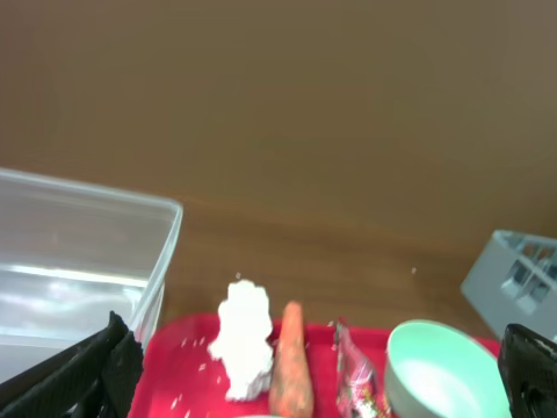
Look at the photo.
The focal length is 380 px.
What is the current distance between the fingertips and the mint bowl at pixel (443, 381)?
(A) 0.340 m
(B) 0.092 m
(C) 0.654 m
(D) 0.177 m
(A)
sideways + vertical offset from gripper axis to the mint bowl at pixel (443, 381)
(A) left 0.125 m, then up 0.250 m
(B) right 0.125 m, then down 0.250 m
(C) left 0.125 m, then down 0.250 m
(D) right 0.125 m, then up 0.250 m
(B)
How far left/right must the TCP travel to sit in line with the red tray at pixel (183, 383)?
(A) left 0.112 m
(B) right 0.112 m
(A)
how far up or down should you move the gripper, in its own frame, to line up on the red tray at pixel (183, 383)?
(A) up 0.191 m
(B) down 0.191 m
(B)
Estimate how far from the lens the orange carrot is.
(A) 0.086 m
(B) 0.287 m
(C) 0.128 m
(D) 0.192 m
(B)
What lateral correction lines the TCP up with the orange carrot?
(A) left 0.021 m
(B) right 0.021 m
(A)
